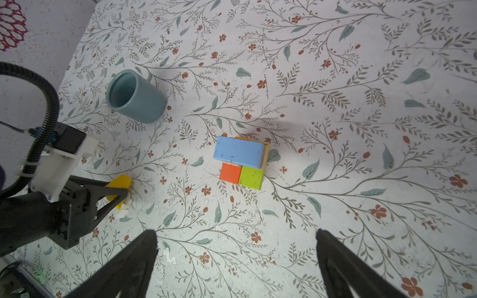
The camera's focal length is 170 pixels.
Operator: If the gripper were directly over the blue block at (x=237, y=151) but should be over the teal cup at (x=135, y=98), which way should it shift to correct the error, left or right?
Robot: left
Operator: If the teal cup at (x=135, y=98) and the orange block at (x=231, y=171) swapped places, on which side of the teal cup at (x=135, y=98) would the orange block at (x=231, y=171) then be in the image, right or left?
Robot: left
